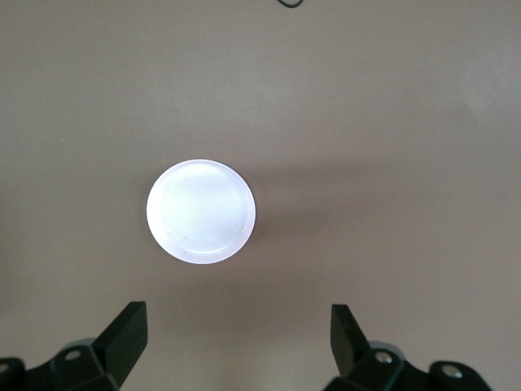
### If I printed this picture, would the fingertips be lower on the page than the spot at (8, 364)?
No.

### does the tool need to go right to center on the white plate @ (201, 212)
No.

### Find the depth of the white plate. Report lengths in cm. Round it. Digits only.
56

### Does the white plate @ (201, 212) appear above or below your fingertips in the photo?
Above.

